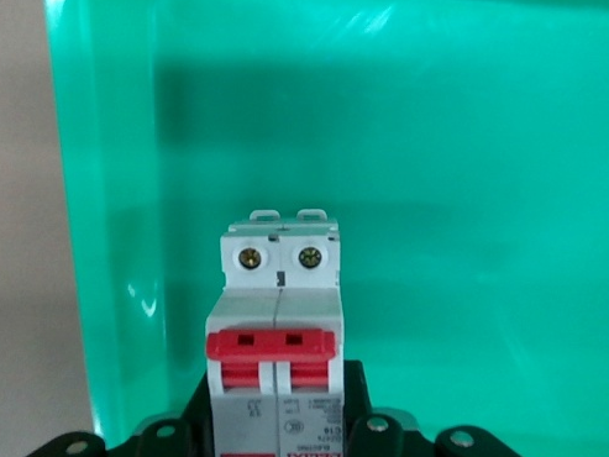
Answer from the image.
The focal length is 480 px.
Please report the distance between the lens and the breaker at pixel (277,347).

124 mm

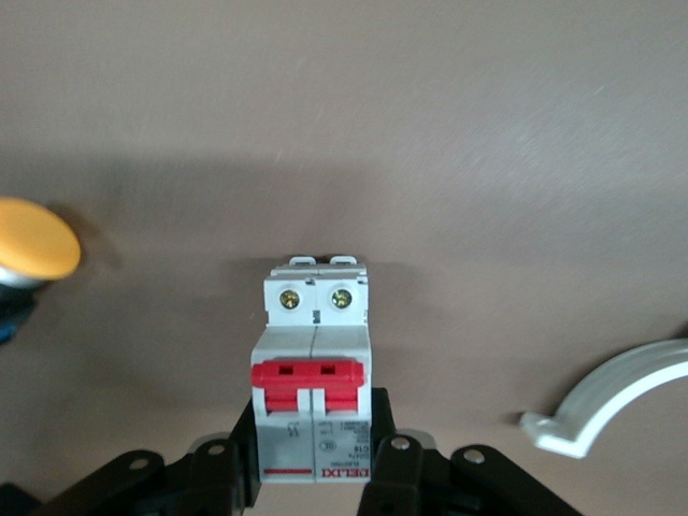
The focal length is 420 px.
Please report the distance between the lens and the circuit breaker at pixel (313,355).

130 mm

